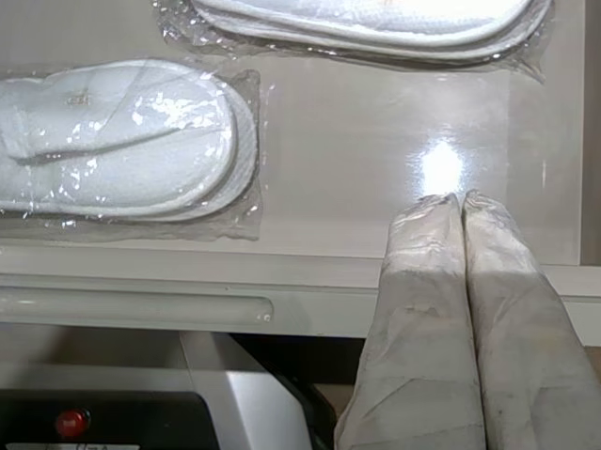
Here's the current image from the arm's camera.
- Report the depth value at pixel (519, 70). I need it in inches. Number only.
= 16.9
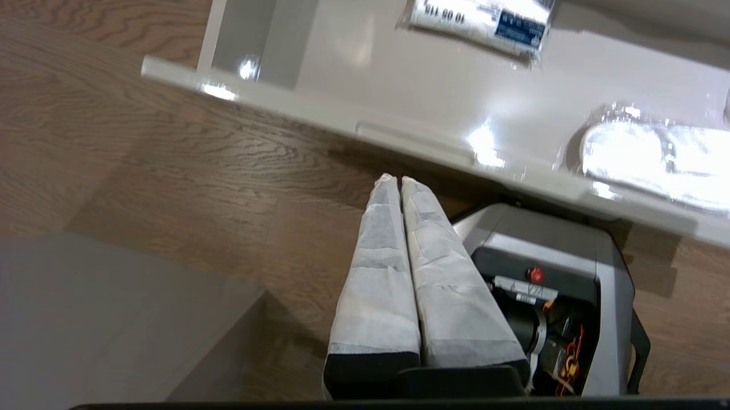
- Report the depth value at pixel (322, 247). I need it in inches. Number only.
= 38.1
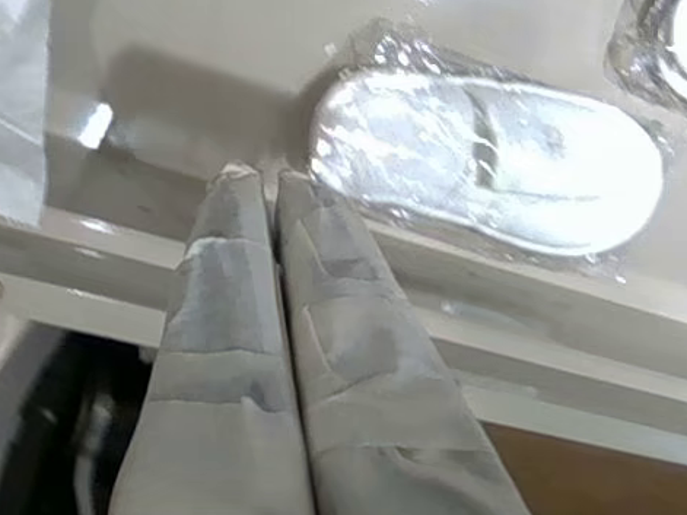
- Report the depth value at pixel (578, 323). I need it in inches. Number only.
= 26.3
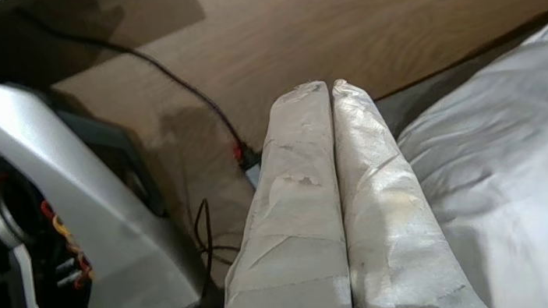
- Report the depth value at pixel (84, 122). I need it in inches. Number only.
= 28.2
